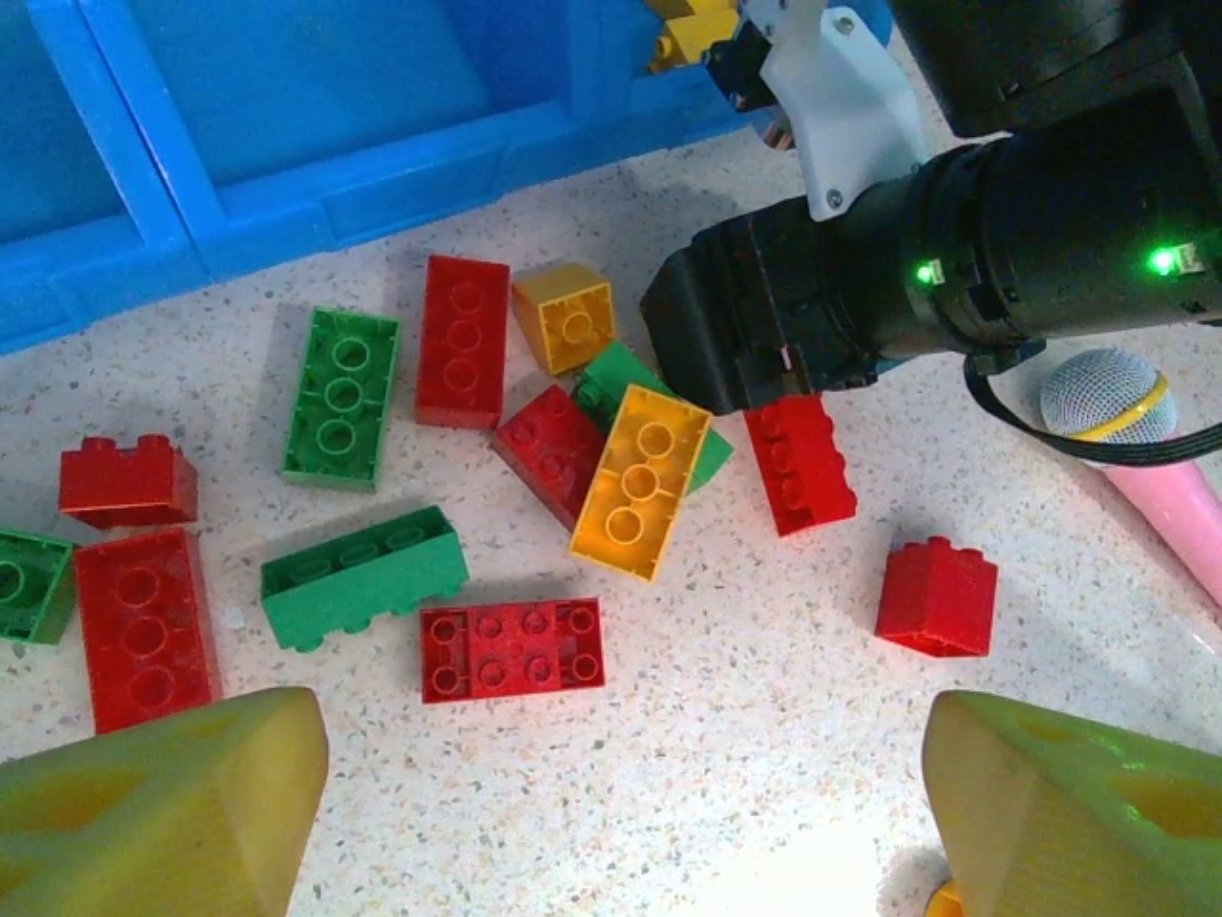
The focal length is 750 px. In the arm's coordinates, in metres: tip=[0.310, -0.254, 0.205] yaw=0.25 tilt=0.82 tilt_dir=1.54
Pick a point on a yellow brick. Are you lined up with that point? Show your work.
Yellow brick: pixel (655, 440)
Spot straight below the gripper: (472, 706)
Offset right in the picture: about 0.054 m
Offset up in the picture: about 0.091 m
Picture right, in the arm's axes = (cos(yaw), sin(yaw)) = (cos(0.25), sin(0.25)) = (0.969, 0.247)
Picture up, in the arm's axes = (-sin(yaw), cos(yaw)) = (-0.247, 0.969)
Move = offset right * picture right + offset up * picture up = 0.054 * (0.969, 0.247) + 0.091 * (-0.247, 0.969) = (0.030, 0.102) m
Target = tip + move = (0.310, -0.254) + (0.030, 0.102) = (0.340, -0.152) m
Distance to move = sqrt(0.030^2 + 0.102^2) = 0.106 m
Lined up (within 0.02 m)? 0.106 >= 0.02, so no
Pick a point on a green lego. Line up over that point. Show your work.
Green lego: pixel (329, 587)
Spot straight below the gripper: (472, 706)
Offset right in the picture: about -0.051 m
Offset up in the picture: about 0.036 m
Picture right, in the arm's axes = (cos(yaw), sin(yaw)) = (cos(0.25), sin(0.25)) = (0.969, 0.247)
Picture up, in the arm's axes = (-sin(yaw), cos(yaw)) = (-0.247, 0.969)
Move = offset right * picture right + offset up * picture up = -0.051 * (0.969, 0.247) + 0.036 * (-0.247, 0.969) = (-0.058, 0.022) m
Target = tip + move = (0.310, -0.254) + (-0.058, 0.022) = (0.252, -0.232) m
Distance to move = sqrt((-0.058)^2 + 0.022^2) = 0.062 m
Lined up before the move (within 0.02 m)? 0.062 >= 0.02, so no
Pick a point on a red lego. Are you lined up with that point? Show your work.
Red lego: pixel (149, 658)
Spot straight below the gripper: (472, 706)
Offset right in the picture: about -0.103 m
Offset up in the picture: about 0.013 m
Picture right, in the arm's axes = (cos(yaw), sin(yaw)) = (cos(0.25), sin(0.25)) = (0.969, 0.247)
Picture up, in the arm's axes = (-sin(yaw), cos(yaw)) = (-0.247, 0.969)
Move = offset right * picture right + offset up * picture up = -0.103 * (0.969, 0.247) + 0.013 * (-0.247, 0.969) = (-0.103, -0.013) m
Target = tip + move = (0.310, -0.254) + (-0.103, -0.013) = (0.207, -0.267) m
Distance to move = sqrt((-0.103)^2 + (-0.013)^2) = 0.104 m
Lined up (within 0.02 m)? 0.104 >= 0.02, so no
